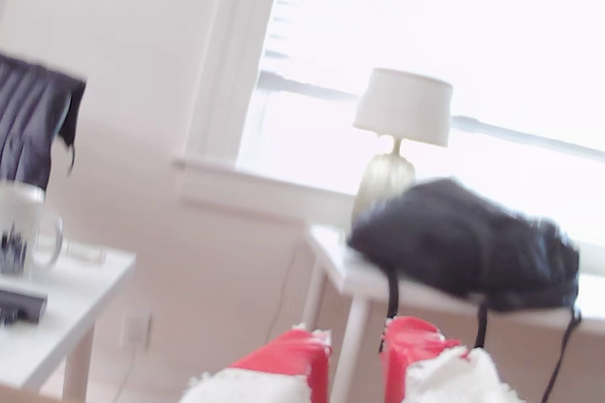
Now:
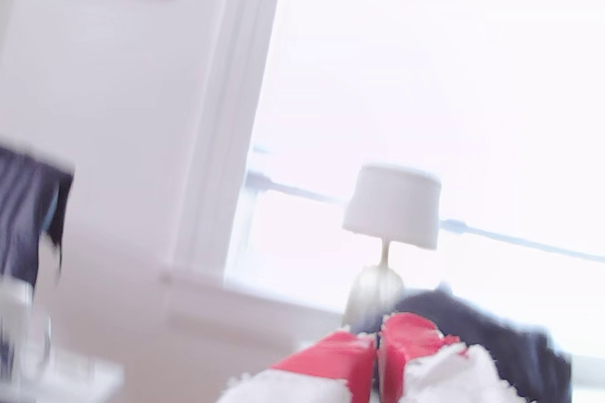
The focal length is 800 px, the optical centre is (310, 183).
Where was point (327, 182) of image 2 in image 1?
[340, 79]
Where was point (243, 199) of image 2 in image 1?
[255, 98]
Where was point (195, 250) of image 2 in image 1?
[206, 147]
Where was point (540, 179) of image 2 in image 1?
[551, 84]
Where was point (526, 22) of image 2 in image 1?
out of view
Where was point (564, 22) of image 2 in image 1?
out of view
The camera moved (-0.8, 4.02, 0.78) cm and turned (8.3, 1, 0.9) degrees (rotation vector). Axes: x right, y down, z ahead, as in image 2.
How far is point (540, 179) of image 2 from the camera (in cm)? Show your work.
Same point in image 1: (551, 84)
Lens distortion: too large to triangulate
Depth by eye ≈ 248.1 cm
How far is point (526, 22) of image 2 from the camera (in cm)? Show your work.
Same point in image 1: out of view, so can't triangulate
Depth by eye ≈ 244.7 cm
